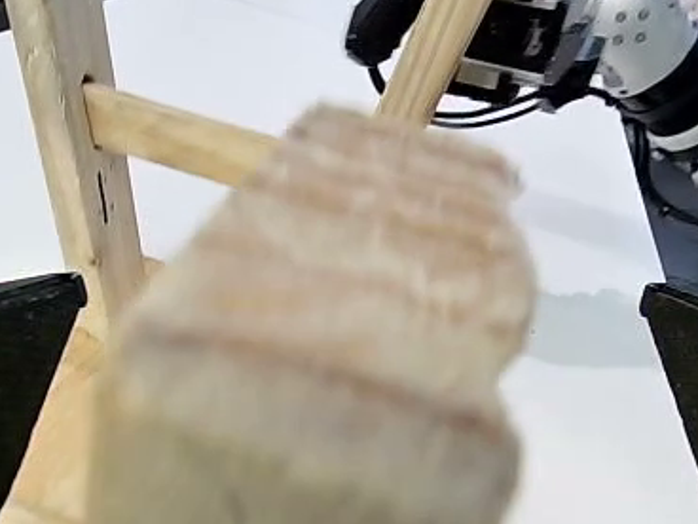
[request] Of the point at x=220, y=131 and the point at x=91, y=177, which has the smaller depth?
[reply] The point at x=220, y=131.
[request] Can you tell how far the thin crossbar at x=179, y=135 is from the camera?
[reply] 8.8 inches.
[request] What's the range from the camera to the point at x=598, y=16?
[reply] 12.7 inches.
[request] The point at x=82, y=4 — depth?
[reply] 8.8 inches.
[request] Depth reading at the point at x=617, y=304?
[reply] 16.4 inches.
[request] From where this photo was taken, how far away is the point at x=35, y=52?
[reply] 8.5 inches.
[request] Tell me how far into the scene the point at x=615, y=276 sits, measured from the camera.
[reply] 17.6 inches.
[request] Q: distance between the point at x=615, y=276 and the thin crossbar at x=179, y=135?
[reply] 14.1 inches.
